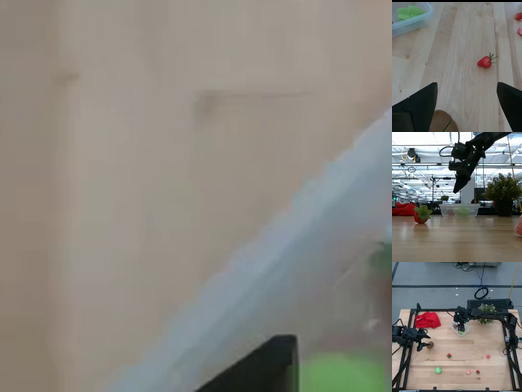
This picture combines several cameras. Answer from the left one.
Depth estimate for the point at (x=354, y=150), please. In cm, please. Somewhere near 22.0 cm.
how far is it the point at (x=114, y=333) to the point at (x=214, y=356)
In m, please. Approximately 0.034 m.
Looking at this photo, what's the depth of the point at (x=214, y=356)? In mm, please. Looks like 211 mm.
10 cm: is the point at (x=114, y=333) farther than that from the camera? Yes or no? Yes
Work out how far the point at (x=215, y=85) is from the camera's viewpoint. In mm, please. Roughly 235 mm from the viewpoint.
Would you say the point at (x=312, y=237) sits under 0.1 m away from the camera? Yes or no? No
